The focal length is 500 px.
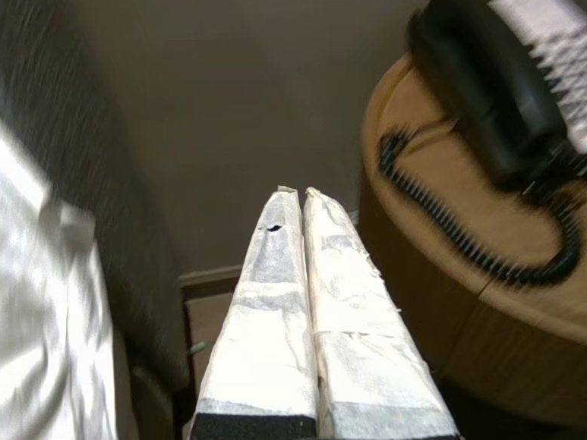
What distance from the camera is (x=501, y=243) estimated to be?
0.390 metres

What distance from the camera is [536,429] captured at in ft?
2.857

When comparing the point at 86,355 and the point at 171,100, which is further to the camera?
the point at 171,100

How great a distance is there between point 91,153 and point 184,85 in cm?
19.9

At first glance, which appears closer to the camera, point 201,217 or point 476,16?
point 476,16

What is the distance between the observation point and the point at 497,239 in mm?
393

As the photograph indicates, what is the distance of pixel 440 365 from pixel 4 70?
0.443 m

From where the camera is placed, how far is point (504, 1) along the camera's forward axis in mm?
499

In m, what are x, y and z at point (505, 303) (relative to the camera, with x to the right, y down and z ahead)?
(0.147, 0.059, 0.356)

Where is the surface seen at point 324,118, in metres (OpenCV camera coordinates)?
(0.043, -0.151, 0.743)

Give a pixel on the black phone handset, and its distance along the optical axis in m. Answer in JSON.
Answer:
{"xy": [484, 86], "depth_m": 0.437}

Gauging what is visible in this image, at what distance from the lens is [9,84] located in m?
0.335

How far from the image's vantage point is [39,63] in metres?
0.387

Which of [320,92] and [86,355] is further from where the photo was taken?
[320,92]

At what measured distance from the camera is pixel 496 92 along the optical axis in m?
0.423

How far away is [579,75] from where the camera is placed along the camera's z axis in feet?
1.455

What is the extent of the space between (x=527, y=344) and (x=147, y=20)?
50.6 centimetres

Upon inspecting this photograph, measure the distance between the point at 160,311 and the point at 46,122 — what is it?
370 mm
